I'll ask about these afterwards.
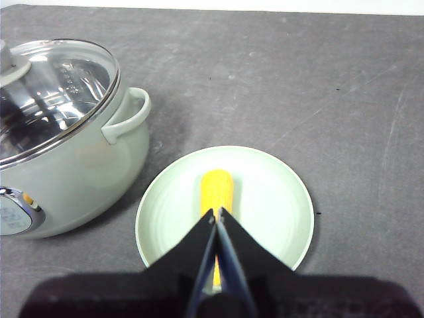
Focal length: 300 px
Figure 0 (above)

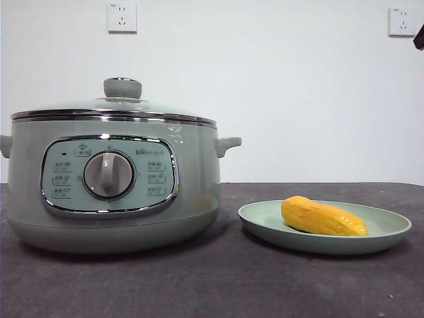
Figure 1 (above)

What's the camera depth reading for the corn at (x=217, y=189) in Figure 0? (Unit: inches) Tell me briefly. The corn at (x=217, y=189) in Figure 0 lies at roughly 13.4 in from the camera.
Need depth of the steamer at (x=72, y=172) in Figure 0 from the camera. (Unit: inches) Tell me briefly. Measured from the camera, the steamer at (x=72, y=172) in Figure 0 is 11.8 in away.
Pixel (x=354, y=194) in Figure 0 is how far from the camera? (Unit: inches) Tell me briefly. In camera coordinates, pixel (x=354, y=194) in Figure 0 has a depth of 14.2 in.
